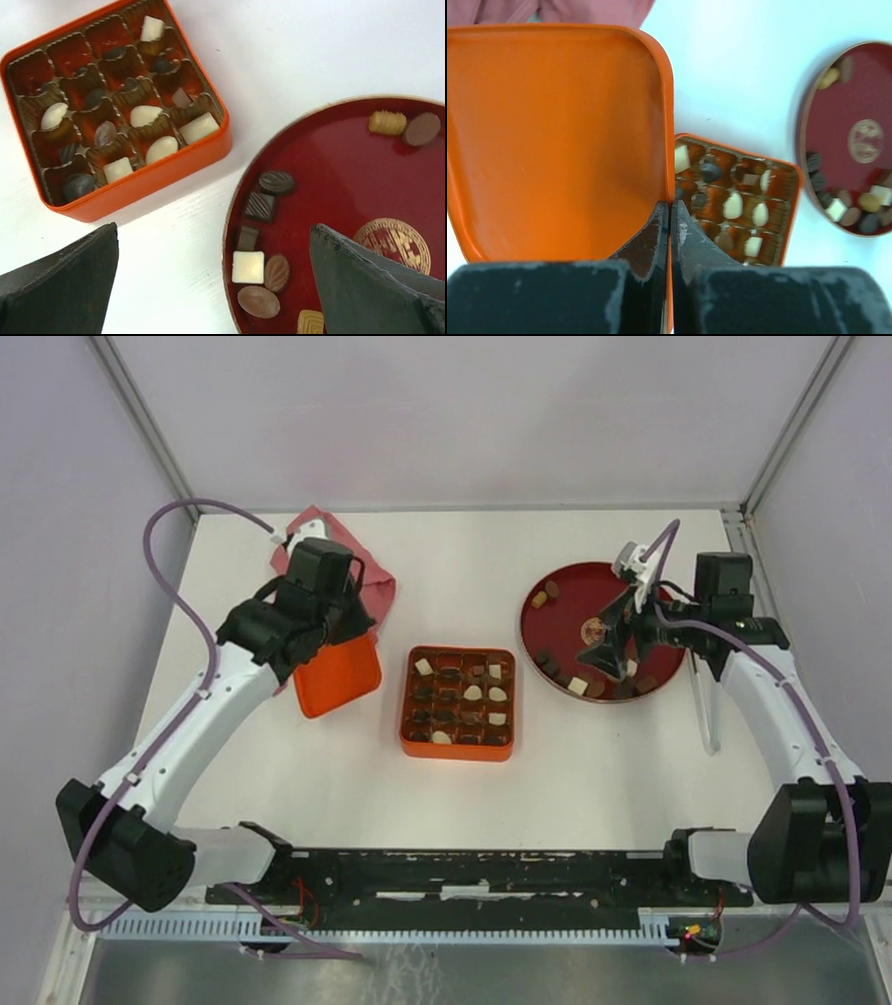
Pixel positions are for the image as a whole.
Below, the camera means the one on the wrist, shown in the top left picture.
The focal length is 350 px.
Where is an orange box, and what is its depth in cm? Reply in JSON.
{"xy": [117, 202], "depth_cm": 33.4}
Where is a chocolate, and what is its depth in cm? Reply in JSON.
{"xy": [146, 115], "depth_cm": 35.2}
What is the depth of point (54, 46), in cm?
35.7
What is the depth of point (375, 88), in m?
0.363
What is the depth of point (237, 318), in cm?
28.9
